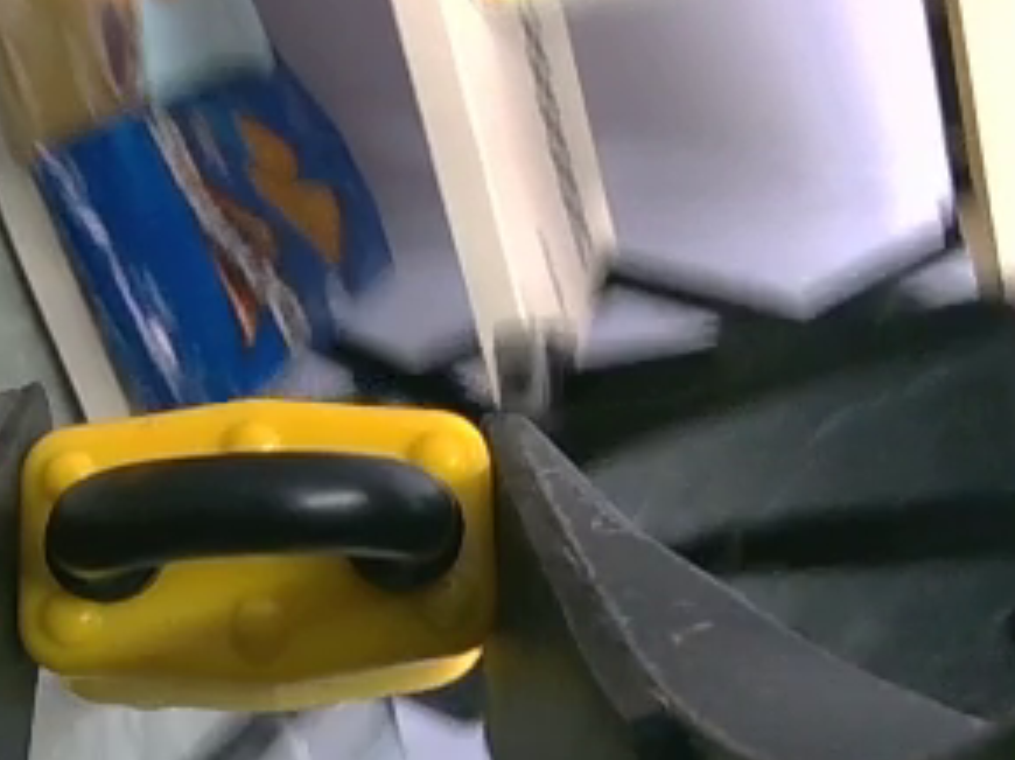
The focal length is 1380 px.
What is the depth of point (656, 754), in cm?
6.3
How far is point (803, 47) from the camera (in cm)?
80.4
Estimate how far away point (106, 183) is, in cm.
62.3
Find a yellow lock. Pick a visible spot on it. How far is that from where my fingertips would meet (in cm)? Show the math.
Where the fingertips would meet: pixel (280, 434), depth ≈ 14.9 cm
Yellow lock: pixel (243, 558), depth ≈ 12.7 cm
Forward = object depth − fingertip depth = 12.7 − 14.9 = -2.2 cm
Right of the fingertips ≈ -0.3 cm
Down from the fingertips ≈ 0.9 cm
Distance = √(forward² + right² + down²) = √((-2.2)² + (-0.3)² + 0.9²) = 2.4 cm
